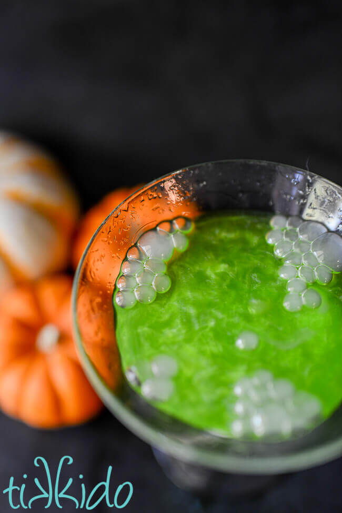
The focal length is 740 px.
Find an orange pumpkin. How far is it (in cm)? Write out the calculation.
Location: (97, 219)
Opposite edges: (72, 259), (140, 184)
Size in the image = √((140 − 72)² + (259 − 184)²) = 101 px
Actual size ≈ 5.0 cm
Depth = focal length × actual size ÷ size in the image = 740 × 5.0 ÷ 101 = 36.6 cm
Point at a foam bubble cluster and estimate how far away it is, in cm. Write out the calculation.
Location: (151, 263)
Opposite edges: (120, 306), (182, 217)
Size in the image = √((182 − 120)² + (306 − 217)²) = 108 px
Actual size ≈ 4.0 cm
Depth = focal length × actual size ÷ size in the image = 740 × 4.0 ÷ 108 = 27.4 cm
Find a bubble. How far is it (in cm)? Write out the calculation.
Location: (272, 421)
Opposite edges: (252, 422), (290, 419)
Size in the image = √((290 − 252)² + (422 − 419)²) = 38 px
Actual size ≈ 1.2 cm
Depth = focal length × actual size ÷ size in the image = 740 × 1.2 ÷ 38 = 23.4 cm
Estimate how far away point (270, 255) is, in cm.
27.8
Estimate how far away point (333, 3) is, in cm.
45.9
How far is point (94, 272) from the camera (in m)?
0.260
